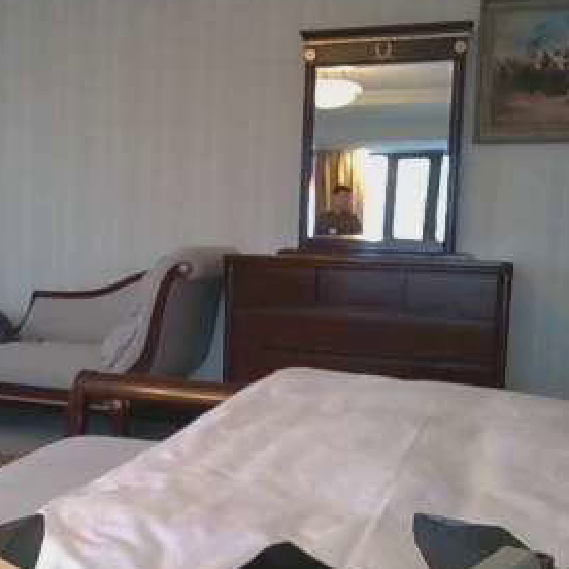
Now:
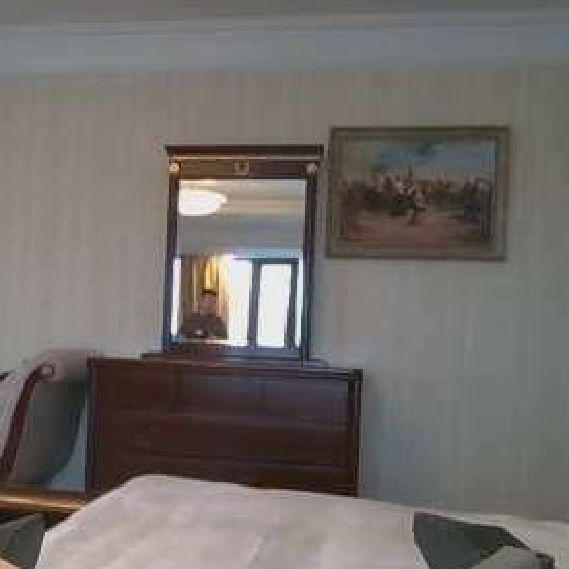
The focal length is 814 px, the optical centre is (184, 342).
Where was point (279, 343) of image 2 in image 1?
[418, 237]
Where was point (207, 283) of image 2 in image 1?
[340, 180]
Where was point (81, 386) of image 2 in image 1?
[217, 284]
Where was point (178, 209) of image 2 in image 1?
[314, 100]
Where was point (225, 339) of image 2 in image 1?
[361, 235]
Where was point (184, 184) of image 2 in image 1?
[320, 73]
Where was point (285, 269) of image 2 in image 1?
[423, 163]
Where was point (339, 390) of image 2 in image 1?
[486, 284]
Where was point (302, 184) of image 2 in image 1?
[448, 65]
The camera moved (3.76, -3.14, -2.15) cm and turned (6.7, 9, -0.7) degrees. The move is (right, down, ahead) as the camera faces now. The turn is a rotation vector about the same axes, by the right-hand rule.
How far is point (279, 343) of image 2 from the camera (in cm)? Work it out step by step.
In image 1: (418, 237)
Lens distortion: small
With the camera's turn undone = (418, 237) rotated by (-6.7, -9, 0.7) degrees = (284, 337)
Disparity in y = 337 - 343 = -6 px, too small to triangulate
Depth by eye ≈ 367.1 cm
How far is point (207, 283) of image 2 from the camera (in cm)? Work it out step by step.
In image 1: (340, 180)
Lens distortion: small
With the camera's turn undone = (340, 180) rotated by (-6.7, -9, 0.7) degrees = (210, 280)
Disparity in x = 210 - 207 = 3 px, too small to triangulate
Depth by eye ≈ 372.9 cm
